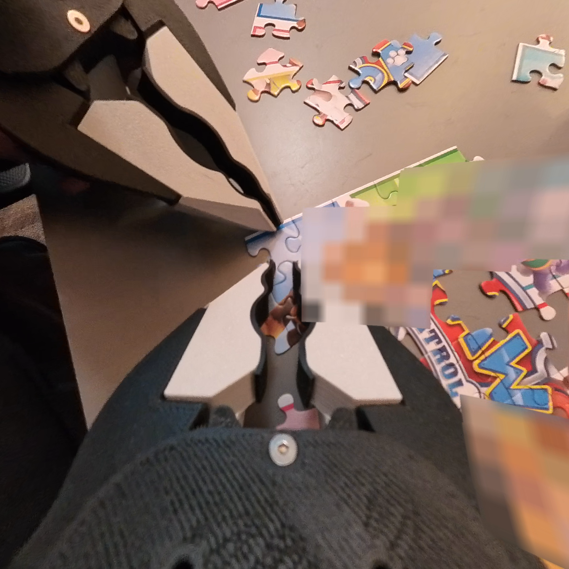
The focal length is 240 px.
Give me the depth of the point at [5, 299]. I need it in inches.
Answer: 9.0 inches
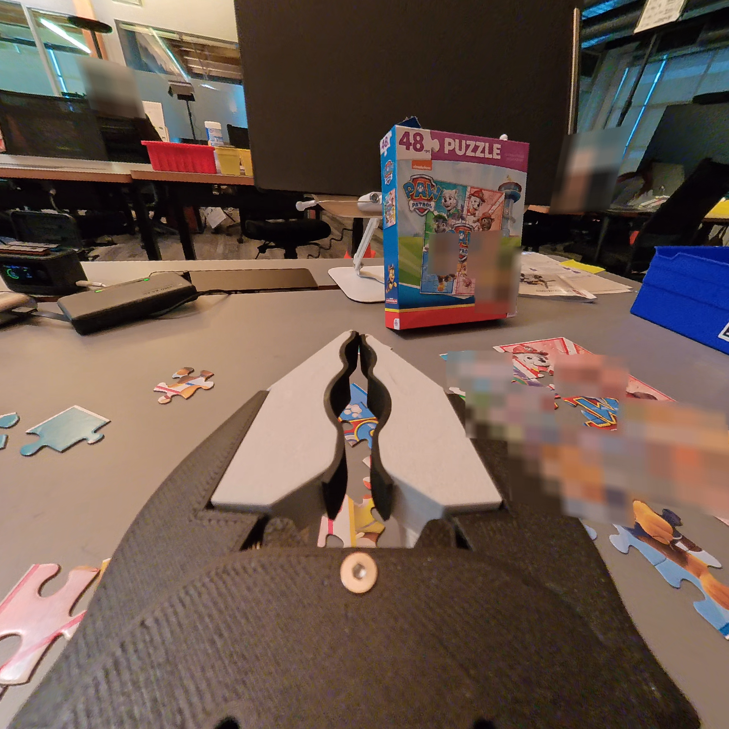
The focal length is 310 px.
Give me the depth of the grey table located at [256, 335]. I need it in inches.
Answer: 14.1 inches
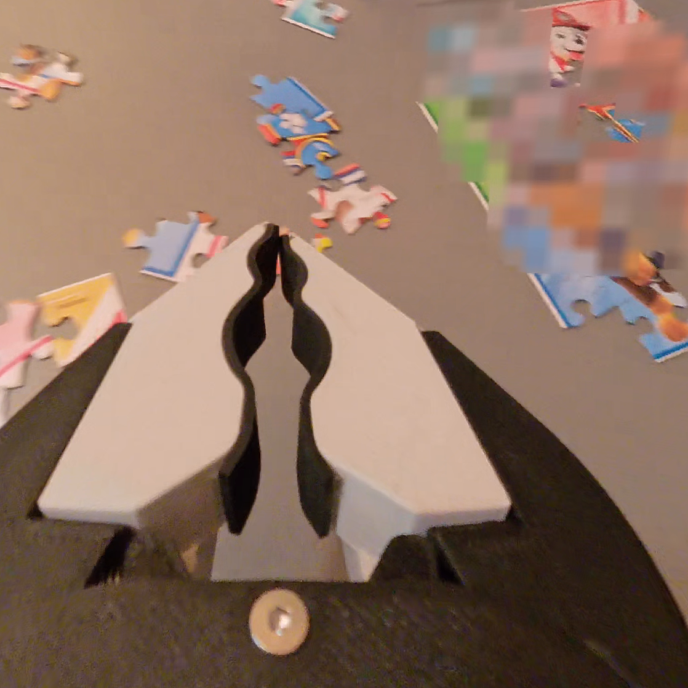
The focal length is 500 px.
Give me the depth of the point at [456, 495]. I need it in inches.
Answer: 2.8 inches
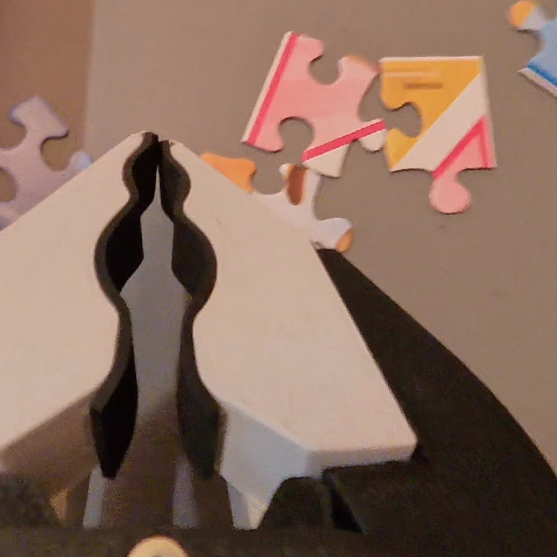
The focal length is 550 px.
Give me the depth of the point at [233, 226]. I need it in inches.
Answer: 4.0 inches
